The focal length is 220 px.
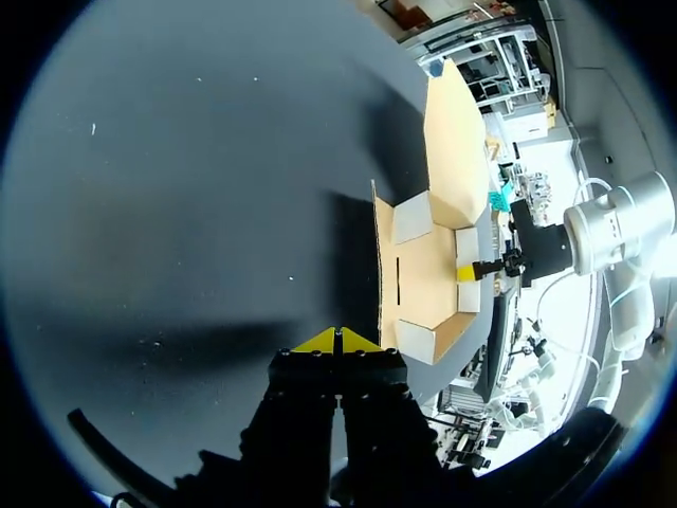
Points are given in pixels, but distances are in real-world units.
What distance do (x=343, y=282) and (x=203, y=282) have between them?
0.305ft

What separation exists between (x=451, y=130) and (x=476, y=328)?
0.44 meters

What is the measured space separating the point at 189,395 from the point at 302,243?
11.3 centimetres

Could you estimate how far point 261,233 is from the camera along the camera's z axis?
4.66 inches

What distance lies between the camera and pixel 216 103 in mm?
99

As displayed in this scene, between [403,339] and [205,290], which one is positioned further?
[403,339]

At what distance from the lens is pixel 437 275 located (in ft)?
0.85

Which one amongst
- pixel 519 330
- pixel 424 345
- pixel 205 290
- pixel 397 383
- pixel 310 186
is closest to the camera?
pixel 397 383

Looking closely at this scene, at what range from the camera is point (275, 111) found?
0.13 m

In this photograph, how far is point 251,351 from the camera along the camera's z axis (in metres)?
0.11

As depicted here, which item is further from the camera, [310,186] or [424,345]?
[424,345]

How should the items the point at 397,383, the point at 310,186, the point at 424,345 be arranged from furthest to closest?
the point at 424,345
the point at 310,186
the point at 397,383

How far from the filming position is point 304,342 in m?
0.13

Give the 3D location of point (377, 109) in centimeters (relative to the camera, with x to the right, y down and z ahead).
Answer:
(4.1, -15.5, 21.2)

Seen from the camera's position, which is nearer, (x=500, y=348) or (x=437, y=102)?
(x=437, y=102)

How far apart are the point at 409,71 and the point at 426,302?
0.41 m

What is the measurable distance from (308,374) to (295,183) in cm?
11.0

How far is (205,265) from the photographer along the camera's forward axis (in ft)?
0.32

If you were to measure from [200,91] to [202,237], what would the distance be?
9.2 cm

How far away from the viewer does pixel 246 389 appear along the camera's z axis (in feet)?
0.33

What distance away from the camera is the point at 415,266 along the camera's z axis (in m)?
0.22

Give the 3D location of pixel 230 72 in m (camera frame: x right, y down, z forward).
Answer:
(-0.075, -0.120, 0.102)

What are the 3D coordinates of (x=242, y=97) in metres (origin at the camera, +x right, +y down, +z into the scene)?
(-0.063, -0.098, 0.111)
